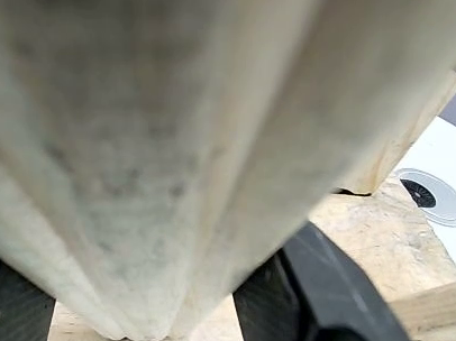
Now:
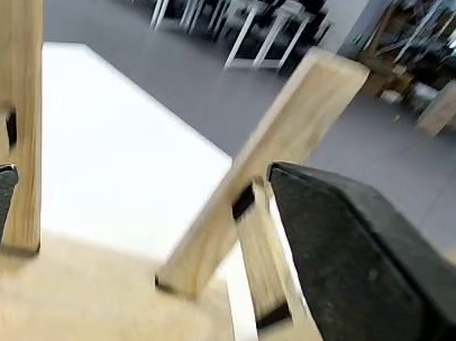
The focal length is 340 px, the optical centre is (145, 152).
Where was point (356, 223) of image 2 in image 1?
on the gripper
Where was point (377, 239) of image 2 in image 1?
on the gripper
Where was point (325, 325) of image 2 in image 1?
on the gripper
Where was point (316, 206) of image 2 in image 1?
on the gripper
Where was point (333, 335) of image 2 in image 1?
on the gripper
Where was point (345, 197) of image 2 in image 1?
on the gripper
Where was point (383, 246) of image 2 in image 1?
on the gripper
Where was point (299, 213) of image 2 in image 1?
on the gripper
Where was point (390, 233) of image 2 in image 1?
on the gripper
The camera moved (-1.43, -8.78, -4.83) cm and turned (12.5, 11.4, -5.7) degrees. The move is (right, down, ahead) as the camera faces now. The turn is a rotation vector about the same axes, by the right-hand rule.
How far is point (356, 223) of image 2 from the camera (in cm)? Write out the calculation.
Same point in image 1: it moves with the camera, so can't triangulate
Depth by eye ≈ 6.2 cm
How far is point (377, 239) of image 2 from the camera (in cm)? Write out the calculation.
Same point in image 1: it moves with the camera, so can't triangulate
Depth by eye ≈ 5.8 cm
